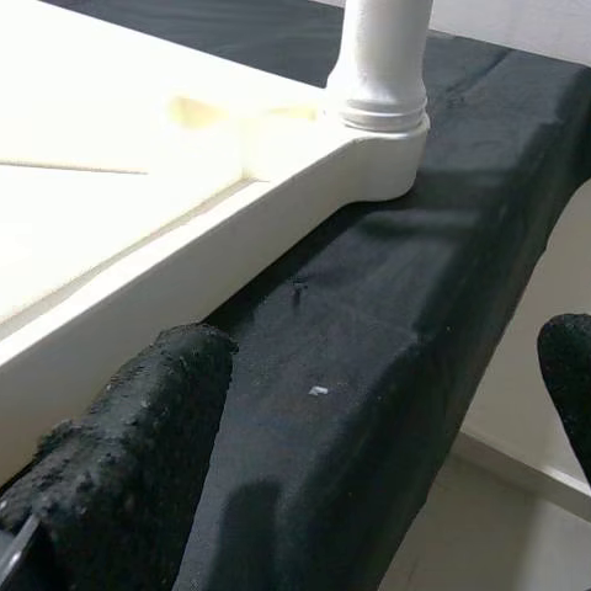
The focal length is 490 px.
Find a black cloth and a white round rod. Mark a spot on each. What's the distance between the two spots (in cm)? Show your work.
Black cloth: pixel (387, 310), depth ~ 18.8 cm
White round rod: pixel (376, 89), depth ~ 20.2 cm
Gap in the image plane ~ 9.1 cm
Depth gap = 20.2 - 18.8 = 1.4 cm
Distance = sqrt(gap in the image plane**2 + depth gap**2) = sqrt(9.1**2 + 1.4**2) = 9.2 cm
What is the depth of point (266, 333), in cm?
17.5
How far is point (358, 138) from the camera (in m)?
0.218
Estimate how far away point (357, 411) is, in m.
0.152
